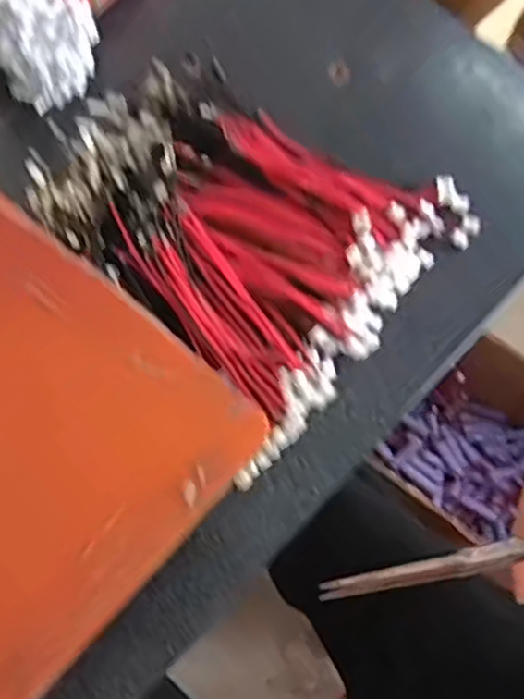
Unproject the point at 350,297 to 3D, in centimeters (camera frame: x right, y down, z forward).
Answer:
(3.9, -2.2, 33.4)

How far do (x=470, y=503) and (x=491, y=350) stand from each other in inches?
8.06

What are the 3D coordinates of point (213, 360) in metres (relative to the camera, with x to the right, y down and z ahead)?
(-0.022, 0.005, 0.317)

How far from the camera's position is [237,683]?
3.137ft

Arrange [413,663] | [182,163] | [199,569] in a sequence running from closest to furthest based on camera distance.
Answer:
[199,569] < [182,163] < [413,663]

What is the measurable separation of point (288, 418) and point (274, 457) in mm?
18

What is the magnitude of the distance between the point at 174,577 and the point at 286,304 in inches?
5.13

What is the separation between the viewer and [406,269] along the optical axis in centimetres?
35.3

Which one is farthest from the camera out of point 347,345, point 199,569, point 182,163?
point 182,163

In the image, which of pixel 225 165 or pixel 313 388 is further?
pixel 225 165

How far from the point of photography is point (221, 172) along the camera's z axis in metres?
0.372

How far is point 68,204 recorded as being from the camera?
0.345m

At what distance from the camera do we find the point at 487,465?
0.981 m

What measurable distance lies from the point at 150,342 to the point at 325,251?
0.533ft

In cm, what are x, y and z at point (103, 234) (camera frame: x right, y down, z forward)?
(-7.4, -5.3, 34.0)

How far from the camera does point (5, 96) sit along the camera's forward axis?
1.248 feet

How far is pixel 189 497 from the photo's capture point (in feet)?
0.618

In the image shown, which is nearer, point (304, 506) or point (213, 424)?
point (213, 424)

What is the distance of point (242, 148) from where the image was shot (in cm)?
37.1

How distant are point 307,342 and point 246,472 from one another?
0.066 metres

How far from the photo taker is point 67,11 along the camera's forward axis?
34.7 cm

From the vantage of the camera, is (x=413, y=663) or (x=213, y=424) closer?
(x=213, y=424)

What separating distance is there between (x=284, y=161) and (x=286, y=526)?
179 millimetres
